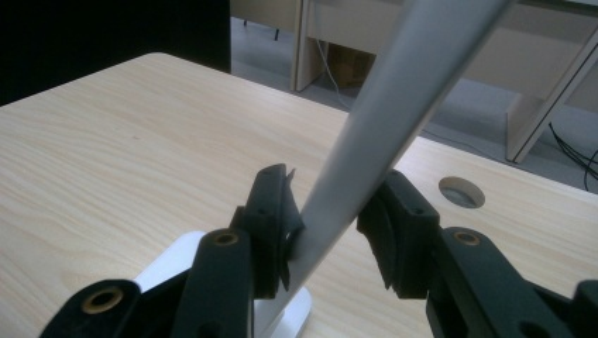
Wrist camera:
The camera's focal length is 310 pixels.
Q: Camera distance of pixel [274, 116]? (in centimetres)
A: 42 cm
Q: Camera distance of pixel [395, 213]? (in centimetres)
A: 8 cm
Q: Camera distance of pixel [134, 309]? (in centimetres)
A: 6 cm
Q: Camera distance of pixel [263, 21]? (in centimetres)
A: 162 cm
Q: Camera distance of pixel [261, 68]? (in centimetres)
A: 200 cm
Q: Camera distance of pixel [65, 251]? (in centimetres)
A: 25 cm
